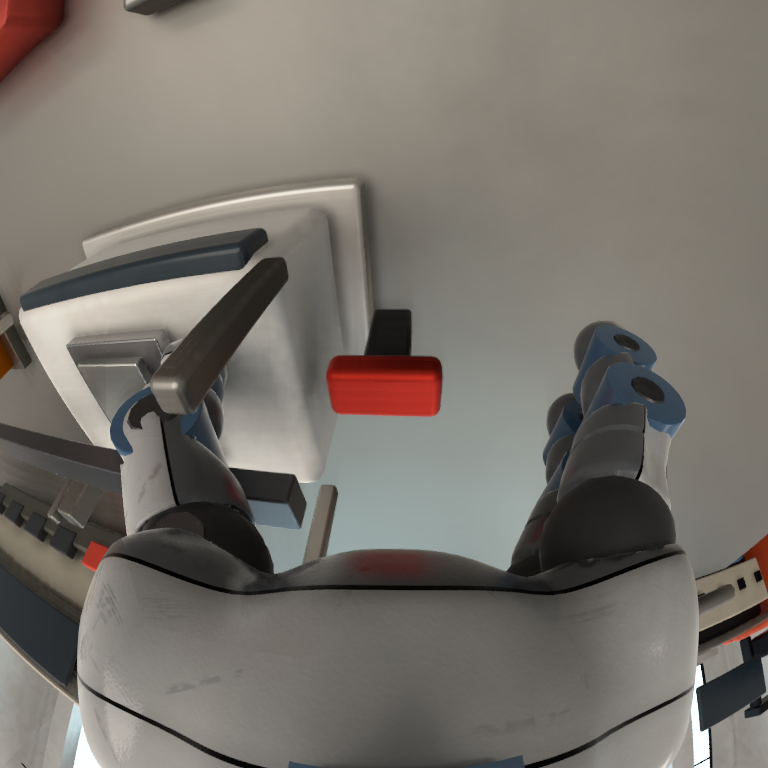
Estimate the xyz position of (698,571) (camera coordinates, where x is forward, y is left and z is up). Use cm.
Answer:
(56.4, -81.5, -48.6)

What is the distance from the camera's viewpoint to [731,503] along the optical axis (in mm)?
350

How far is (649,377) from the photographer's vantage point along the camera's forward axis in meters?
0.071

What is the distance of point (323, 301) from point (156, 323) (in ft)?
0.240

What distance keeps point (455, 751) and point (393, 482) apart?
318 millimetres

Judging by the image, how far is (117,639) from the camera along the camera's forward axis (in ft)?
0.085

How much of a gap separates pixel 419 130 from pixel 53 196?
0.903 feet

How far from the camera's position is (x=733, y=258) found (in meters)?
0.151

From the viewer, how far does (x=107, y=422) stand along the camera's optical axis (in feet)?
0.489

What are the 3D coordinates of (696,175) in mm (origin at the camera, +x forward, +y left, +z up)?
(127, -189, 126)

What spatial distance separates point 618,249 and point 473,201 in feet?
0.311

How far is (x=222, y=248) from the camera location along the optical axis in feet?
0.300

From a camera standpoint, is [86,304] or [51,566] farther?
[51,566]

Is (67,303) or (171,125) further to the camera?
(171,125)

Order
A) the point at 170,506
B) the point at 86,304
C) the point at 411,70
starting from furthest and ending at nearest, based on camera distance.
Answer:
the point at 411,70
the point at 86,304
the point at 170,506

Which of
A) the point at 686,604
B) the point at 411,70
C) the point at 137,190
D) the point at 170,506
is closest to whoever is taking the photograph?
the point at 686,604

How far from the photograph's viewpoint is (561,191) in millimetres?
155

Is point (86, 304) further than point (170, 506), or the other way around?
point (86, 304)

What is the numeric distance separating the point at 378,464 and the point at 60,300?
271mm

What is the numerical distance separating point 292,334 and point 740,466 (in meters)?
0.550

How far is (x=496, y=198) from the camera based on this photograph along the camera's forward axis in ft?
0.538

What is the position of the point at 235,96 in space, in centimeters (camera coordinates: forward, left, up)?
(13.3, 7.9, 15.4)

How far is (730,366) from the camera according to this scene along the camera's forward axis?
0.674 feet
